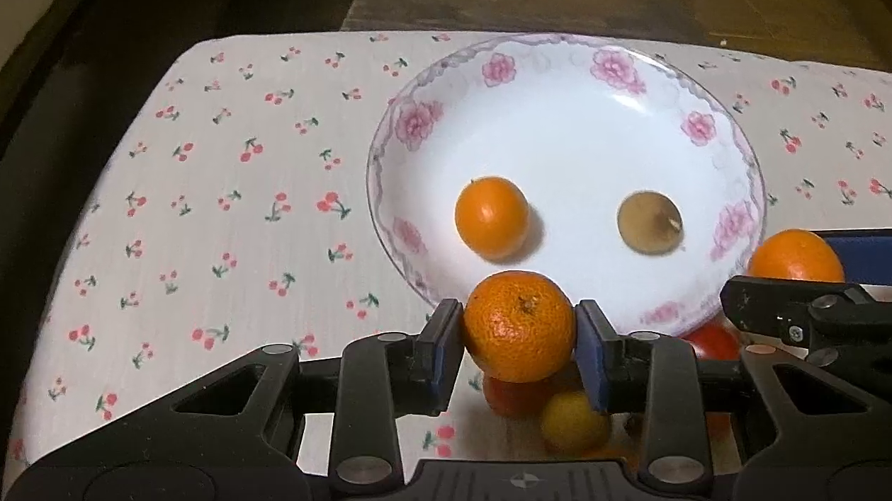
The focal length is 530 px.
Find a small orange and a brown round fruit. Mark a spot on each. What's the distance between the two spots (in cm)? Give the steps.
Small orange: pixel (492, 216), depth: about 22.1 cm
Brown round fruit: pixel (650, 223), depth: about 22.9 cm
Difference in the image plane: about 6.9 cm
Depth difference = 22.9 - 22.1 = 0.8 cm
Straight-line distance = sqrt(difference in the image plane^2 + depth difference^2) = sqrt(6.9^2 + 0.8^2) = 6.9 cm
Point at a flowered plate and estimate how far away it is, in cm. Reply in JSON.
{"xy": [668, 109], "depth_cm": 28.5}
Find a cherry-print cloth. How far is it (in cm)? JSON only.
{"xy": [206, 174], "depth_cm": 26.1}
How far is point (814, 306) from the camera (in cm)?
12.4
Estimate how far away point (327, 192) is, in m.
0.261
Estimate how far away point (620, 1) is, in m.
0.394
